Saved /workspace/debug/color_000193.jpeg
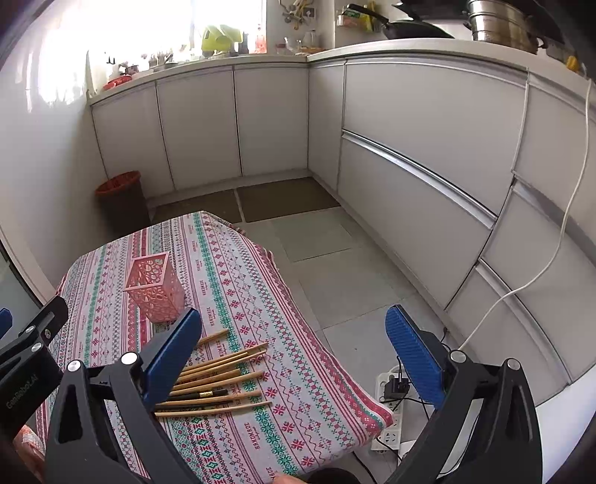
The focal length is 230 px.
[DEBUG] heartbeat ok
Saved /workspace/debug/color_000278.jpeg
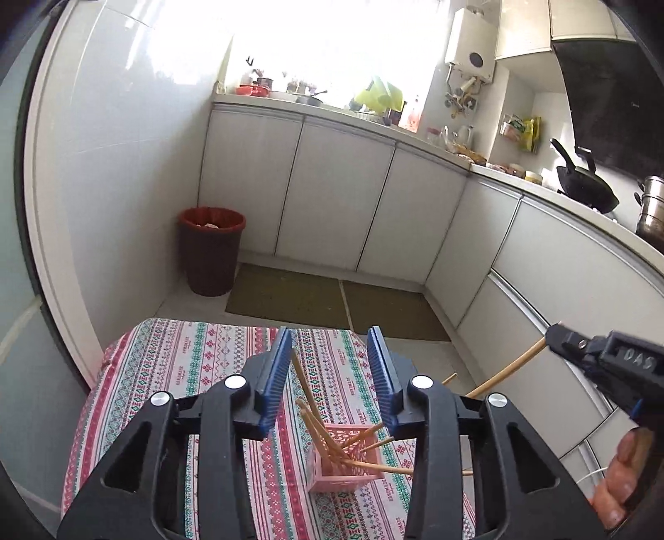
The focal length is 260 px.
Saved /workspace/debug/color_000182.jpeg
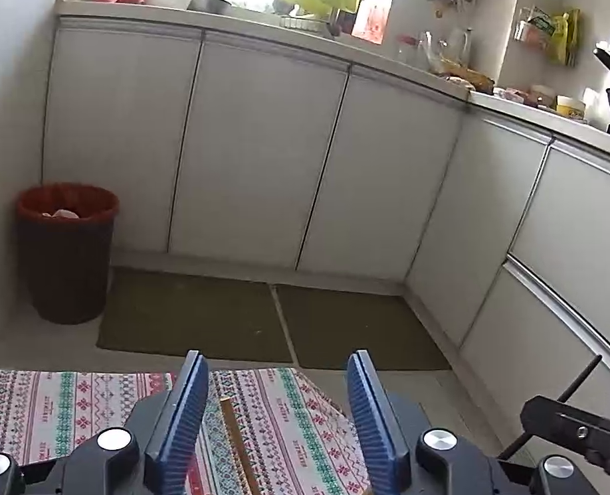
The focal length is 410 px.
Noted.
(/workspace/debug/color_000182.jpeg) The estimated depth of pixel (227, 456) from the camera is forty-three centimetres.
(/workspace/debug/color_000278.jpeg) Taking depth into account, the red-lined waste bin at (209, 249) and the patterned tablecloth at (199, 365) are fifty-six centimetres apart.
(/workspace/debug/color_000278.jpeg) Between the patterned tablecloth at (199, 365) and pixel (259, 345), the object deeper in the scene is pixel (259, 345).
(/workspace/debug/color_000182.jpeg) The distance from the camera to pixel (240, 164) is one hundred eleven centimetres.
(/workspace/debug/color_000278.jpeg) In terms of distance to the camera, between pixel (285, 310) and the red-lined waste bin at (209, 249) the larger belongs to pixel (285, 310).
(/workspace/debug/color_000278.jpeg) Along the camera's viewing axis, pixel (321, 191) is one hundred seven centimetres out.
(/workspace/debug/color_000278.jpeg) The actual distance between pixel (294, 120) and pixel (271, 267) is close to seventy centimetres.
